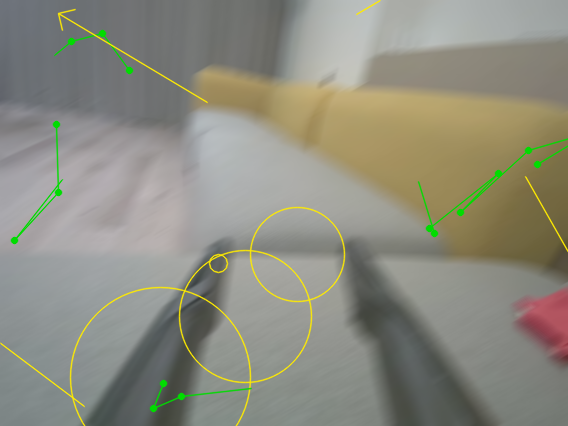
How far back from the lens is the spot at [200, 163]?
104.7 cm
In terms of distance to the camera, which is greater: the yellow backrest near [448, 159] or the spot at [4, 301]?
The yellow backrest near [448, 159]
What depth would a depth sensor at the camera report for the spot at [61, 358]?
18.1 cm
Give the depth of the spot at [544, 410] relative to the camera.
20.6 cm
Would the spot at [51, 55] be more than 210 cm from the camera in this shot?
Yep
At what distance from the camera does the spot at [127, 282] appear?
27.2 cm
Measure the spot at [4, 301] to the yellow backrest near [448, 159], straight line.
88.9 cm
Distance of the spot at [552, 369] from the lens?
25.1 cm
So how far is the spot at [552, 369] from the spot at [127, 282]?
40.8 cm
